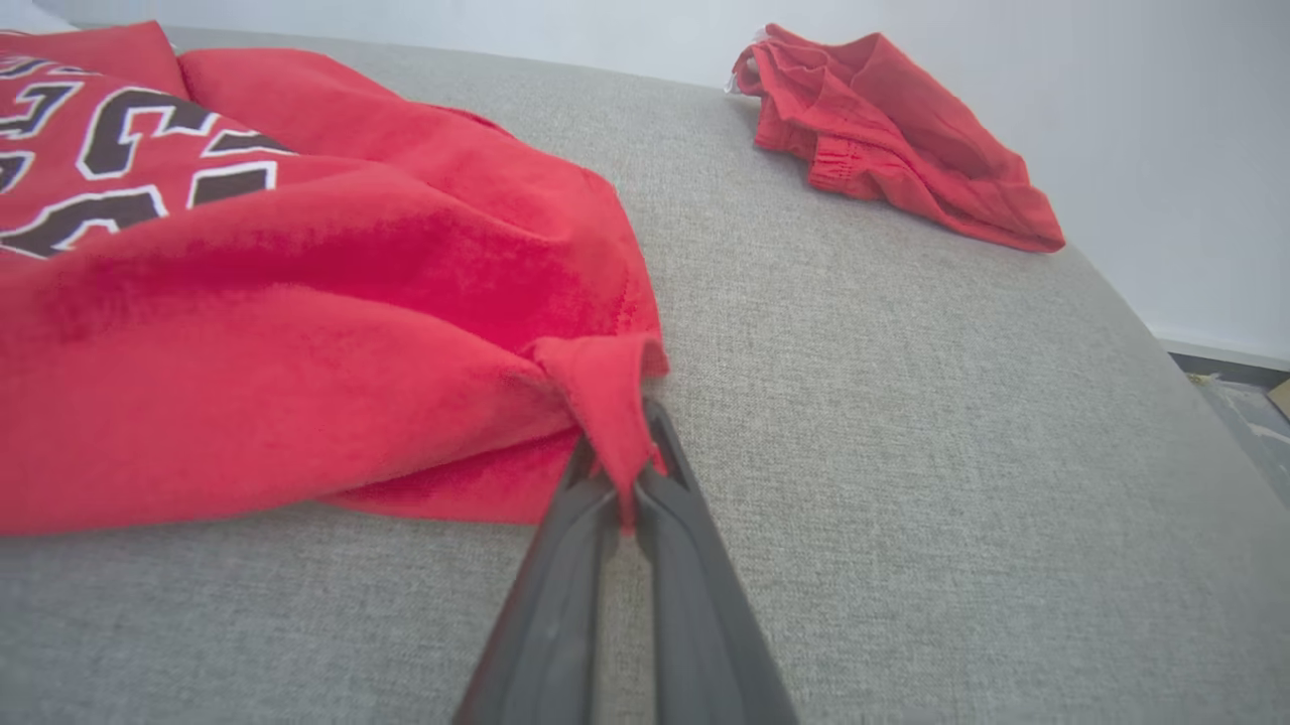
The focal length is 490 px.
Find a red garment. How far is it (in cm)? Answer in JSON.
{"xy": [862, 114], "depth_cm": 23.3}
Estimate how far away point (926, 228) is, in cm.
24.9
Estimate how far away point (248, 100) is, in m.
0.18
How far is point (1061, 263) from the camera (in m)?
0.26
